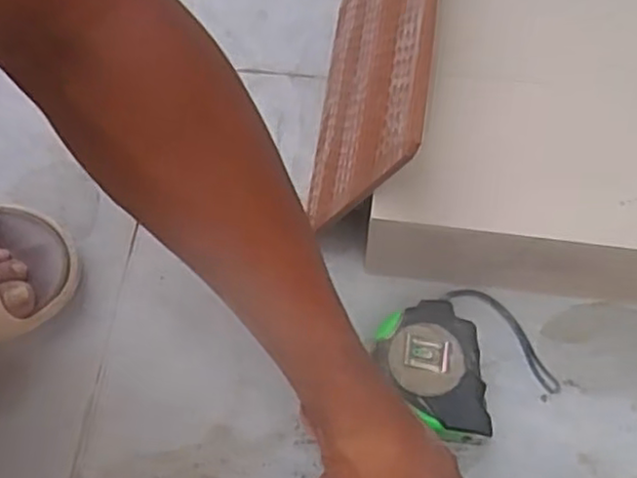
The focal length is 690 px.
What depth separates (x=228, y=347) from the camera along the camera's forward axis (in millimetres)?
519

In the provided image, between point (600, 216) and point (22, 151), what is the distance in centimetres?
46.8

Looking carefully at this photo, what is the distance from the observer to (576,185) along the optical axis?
0.46 metres

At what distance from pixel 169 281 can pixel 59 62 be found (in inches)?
12.60

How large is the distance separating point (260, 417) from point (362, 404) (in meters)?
0.17

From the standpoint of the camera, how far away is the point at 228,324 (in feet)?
1.73

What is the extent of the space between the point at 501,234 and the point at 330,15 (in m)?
0.30

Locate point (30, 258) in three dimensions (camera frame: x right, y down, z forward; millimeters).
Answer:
(-221, 16, 529)

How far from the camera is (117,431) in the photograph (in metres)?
0.50

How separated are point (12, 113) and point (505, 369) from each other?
0.47 meters

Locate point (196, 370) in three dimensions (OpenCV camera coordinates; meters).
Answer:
(-0.091, 0.099, 0.516)

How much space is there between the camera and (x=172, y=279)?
551mm

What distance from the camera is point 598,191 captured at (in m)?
0.46

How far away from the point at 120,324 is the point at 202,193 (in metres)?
0.29

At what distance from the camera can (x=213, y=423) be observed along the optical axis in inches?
19.78

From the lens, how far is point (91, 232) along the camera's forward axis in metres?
0.57

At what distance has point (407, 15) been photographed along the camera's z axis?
0.47 meters

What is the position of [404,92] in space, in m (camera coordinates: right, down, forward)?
(0.055, -0.094, 0.443)
